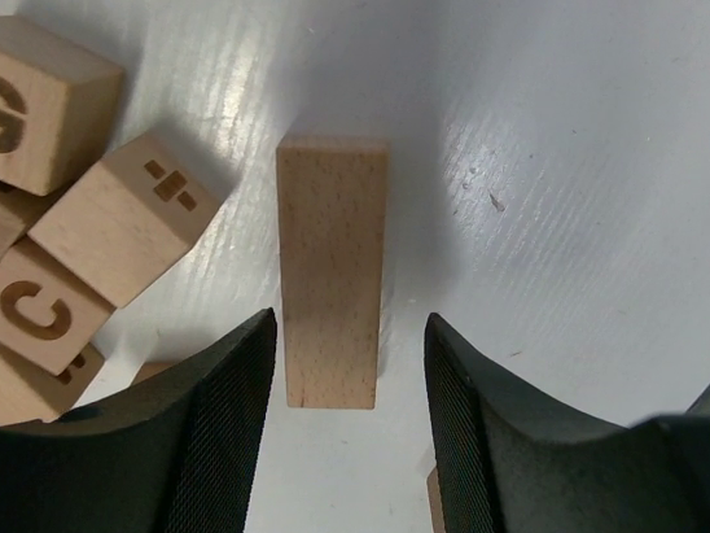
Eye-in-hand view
1. The point at [323, 344] or the point at [364, 459], which one's closer?
That's the point at [323, 344].
2. distance camera the point at [622, 71]
Use m.
Close to 0.134 meters.
3. Would you say the point at [636, 381] lies more than 0.08 meters from where the camera is? True or false?
True.
4. How far away does the point at [43, 183] sit from the point where this was shot, in m?
It's roughly 0.122 meters from the lens.
5. What depth does the camera see the point at [49, 94] at, in m?
Around 0.112 meters.
